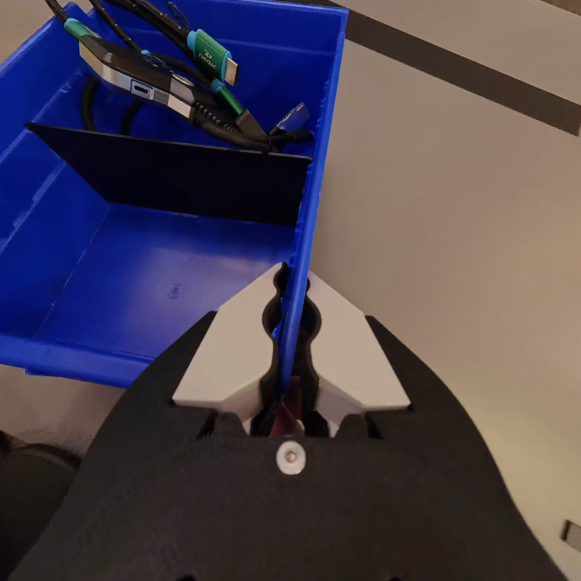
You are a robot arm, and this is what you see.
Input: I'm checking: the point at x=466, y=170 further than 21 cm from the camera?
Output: yes
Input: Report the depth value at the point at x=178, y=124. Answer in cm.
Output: 27.1 cm
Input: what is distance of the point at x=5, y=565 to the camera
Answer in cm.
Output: 18.8 cm
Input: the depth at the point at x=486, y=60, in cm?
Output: 32.1 cm
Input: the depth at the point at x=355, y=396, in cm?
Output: 6.5 cm
